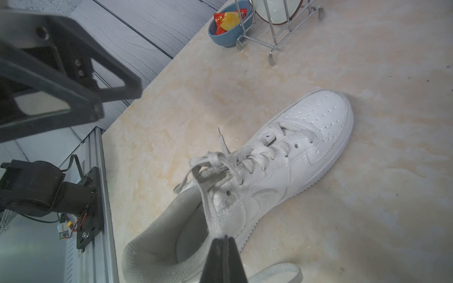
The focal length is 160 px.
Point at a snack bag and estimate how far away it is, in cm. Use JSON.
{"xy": [227, 20], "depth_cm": 37.8}
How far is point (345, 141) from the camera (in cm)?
16.8
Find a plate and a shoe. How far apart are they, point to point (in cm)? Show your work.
Plate: pixel (274, 11), depth ≈ 29.5 cm
Shoe: pixel (247, 180), depth ≈ 13.6 cm
Gap across the image ≈ 27.6 cm
Depth gap = 29.5 − 13.6 = 15.9 cm
Total distance = √(gap across the image² + depth gap²) = √(27.6² + 15.9²) = 31.9 cm
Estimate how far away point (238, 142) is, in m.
0.27
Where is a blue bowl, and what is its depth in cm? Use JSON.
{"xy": [225, 39], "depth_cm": 36.9}
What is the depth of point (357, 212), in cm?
16.5
